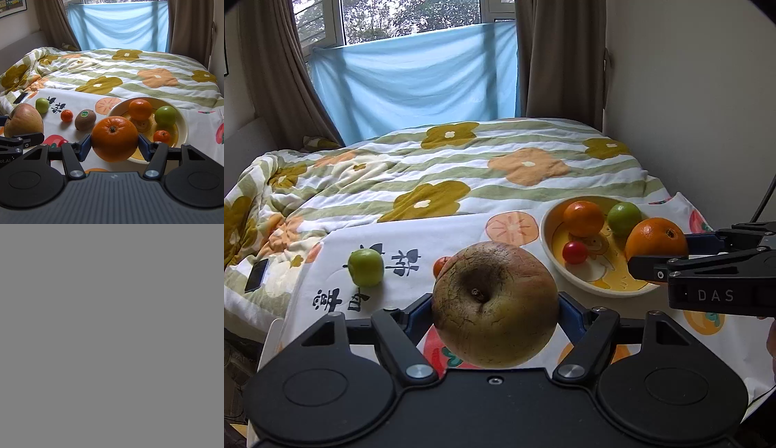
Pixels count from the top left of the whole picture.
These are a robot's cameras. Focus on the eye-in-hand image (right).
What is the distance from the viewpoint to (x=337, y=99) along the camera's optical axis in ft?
4.07

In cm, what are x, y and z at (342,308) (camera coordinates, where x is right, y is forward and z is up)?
(-20.9, 29.7, -9.5)

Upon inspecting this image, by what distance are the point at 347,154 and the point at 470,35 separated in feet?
3.22

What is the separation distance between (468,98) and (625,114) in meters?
0.94

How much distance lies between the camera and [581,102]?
135.1 cm

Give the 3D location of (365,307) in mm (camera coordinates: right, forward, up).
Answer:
(-172, 301, -90)

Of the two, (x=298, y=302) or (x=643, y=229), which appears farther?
(x=298, y=302)

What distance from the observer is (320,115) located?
1.22m

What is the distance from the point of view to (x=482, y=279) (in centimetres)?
12.5

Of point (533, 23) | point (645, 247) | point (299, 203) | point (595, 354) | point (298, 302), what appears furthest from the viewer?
point (533, 23)

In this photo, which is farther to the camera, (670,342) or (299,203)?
(299,203)

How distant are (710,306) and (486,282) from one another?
10.7 cm

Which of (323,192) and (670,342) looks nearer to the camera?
(670,342)

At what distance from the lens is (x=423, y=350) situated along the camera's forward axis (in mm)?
260

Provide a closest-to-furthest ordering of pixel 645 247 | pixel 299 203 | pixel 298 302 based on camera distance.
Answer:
pixel 645 247
pixel 298 302
pixel 299 203

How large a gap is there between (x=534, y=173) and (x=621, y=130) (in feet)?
2.48

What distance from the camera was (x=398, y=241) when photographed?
15.36 inches

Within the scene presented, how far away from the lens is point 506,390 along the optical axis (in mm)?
56

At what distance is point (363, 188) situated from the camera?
0.88 metres

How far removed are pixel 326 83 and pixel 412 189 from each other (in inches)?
46.13

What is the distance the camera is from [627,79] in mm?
1009

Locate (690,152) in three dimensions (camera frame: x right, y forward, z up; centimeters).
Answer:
(77.0, 76.0, 34.3)

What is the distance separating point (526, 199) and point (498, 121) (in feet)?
2.13
